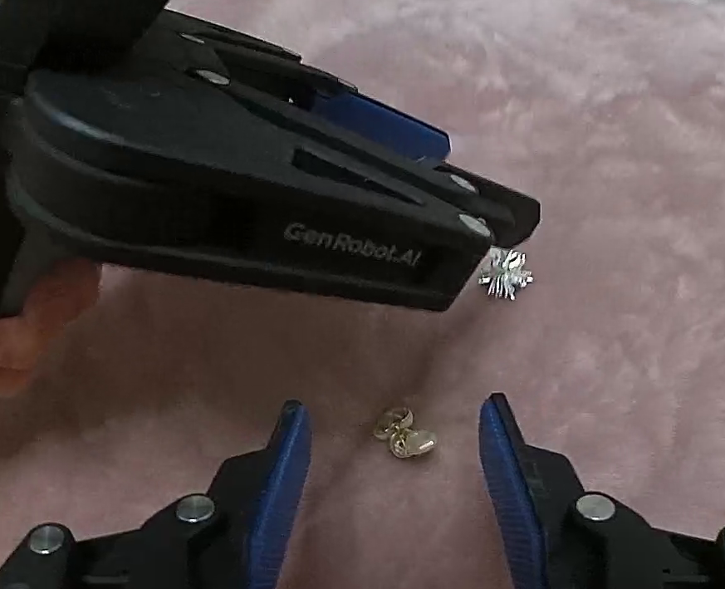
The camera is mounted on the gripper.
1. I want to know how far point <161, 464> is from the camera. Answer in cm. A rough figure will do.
16 cm
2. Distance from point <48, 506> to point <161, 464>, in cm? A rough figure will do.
5 cm
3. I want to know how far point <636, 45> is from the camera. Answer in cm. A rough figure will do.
28 cm
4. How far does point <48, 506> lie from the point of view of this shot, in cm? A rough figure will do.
15 cm
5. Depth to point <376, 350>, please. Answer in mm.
183 mm
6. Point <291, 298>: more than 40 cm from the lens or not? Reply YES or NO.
NO
